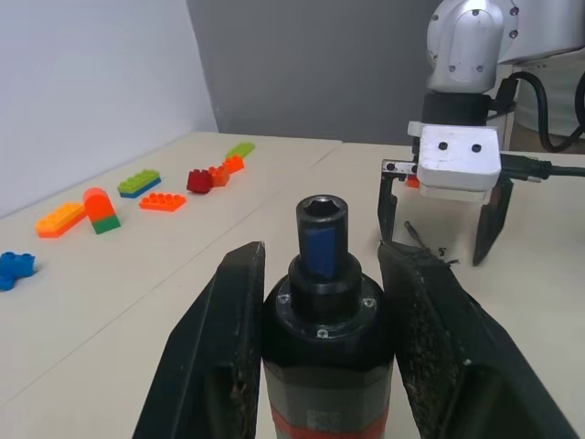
Of point 149,401 and point 459,251, the one in front from the camera's view is point 149,401.
From the viewpoint of this photo, point 164,187 is 53.9 centimeters away.
Straight-line distance, point 368,240 to point 164,187: 33.4 centimeters.
Depth-wise, of point 15,369 and point 452,177, the nearer is point 452,177.
As far as I can tell, point 368,240 is 34.7 centimeters from the camera.
From point 15,369 to point 459,251 it is 36.6 centimeters.
Point 55,227 sits 44.6 centimeters from the camera.
